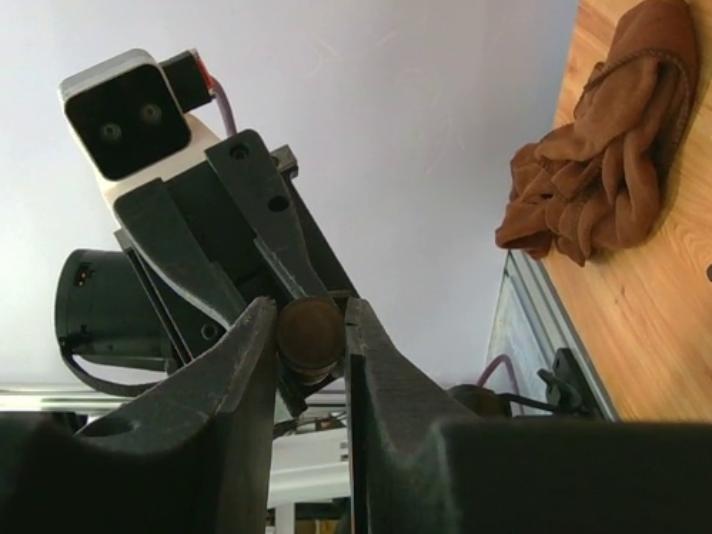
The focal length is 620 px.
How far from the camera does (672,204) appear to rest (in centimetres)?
42.0

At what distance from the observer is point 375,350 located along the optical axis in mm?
107

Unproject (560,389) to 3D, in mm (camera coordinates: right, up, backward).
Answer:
(189, -112, -580)

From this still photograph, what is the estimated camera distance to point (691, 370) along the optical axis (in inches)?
15.82

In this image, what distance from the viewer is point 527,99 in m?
0.662

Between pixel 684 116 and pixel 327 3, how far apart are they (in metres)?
0.358

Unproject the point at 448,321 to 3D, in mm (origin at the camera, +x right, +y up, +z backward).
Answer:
(126, -74, -850)

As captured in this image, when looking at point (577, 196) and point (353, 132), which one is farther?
point (353, 132)

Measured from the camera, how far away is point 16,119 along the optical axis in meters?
0.664

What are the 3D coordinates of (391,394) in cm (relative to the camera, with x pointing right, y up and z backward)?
(0.5, -1.8, -8.8)

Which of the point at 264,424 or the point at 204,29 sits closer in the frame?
the point at 264,424

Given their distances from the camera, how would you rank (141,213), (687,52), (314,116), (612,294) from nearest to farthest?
(141,213) < (687,52) < (612,294) < (314,116)

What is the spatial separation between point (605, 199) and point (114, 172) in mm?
354

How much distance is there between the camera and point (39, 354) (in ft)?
2.857

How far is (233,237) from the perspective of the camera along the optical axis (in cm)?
23.4

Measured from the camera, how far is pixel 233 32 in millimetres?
615

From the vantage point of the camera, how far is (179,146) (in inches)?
10.31

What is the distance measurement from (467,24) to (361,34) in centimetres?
10.8

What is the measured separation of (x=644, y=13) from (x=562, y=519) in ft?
1.458

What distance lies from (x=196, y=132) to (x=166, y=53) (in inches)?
16.23

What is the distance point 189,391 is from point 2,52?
681 millimetres

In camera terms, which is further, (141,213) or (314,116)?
(314,116)

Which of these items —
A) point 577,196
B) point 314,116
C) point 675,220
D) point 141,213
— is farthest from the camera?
point 314,116
